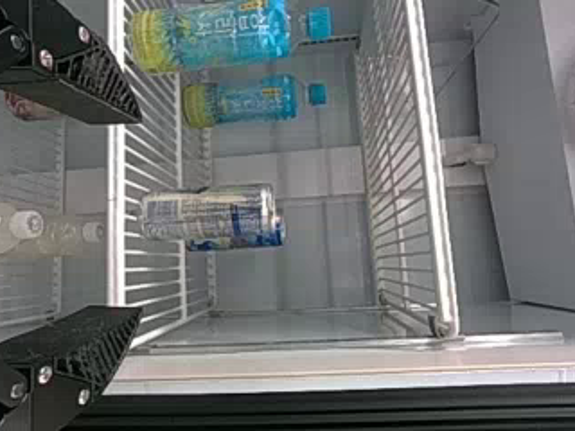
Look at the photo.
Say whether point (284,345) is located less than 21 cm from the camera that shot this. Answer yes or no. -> no
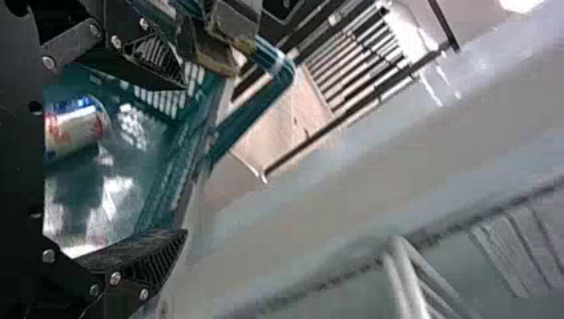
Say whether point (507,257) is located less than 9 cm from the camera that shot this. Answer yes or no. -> no
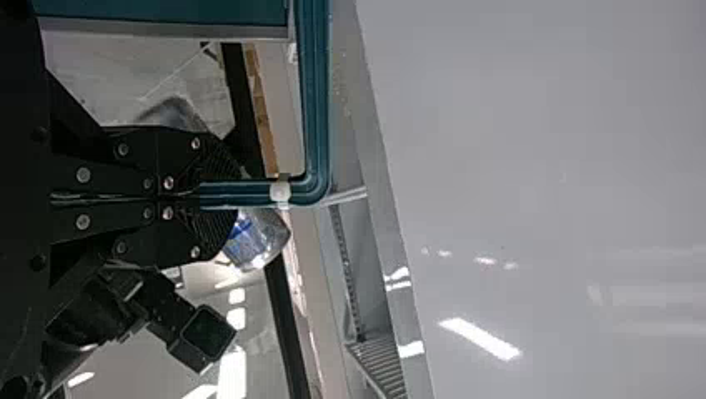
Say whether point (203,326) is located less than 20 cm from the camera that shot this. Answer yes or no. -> no
